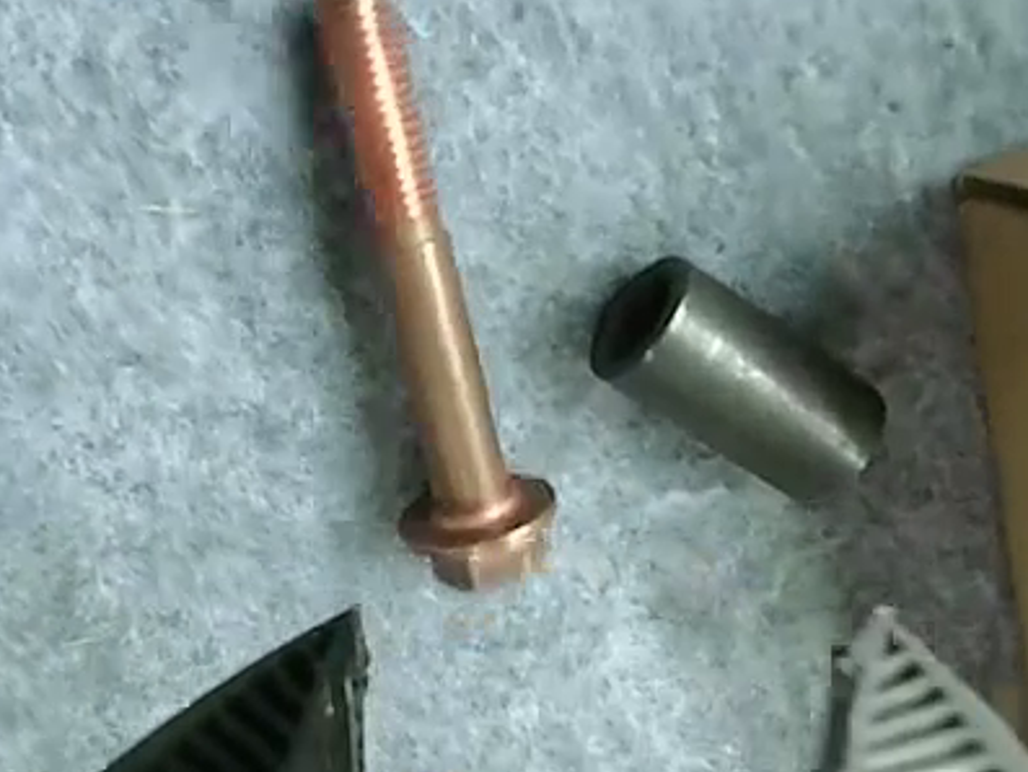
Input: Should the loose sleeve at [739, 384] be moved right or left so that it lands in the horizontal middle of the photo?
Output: Left
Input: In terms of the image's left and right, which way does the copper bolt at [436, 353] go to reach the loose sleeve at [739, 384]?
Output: Right
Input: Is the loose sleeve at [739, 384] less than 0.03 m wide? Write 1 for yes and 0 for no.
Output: 1
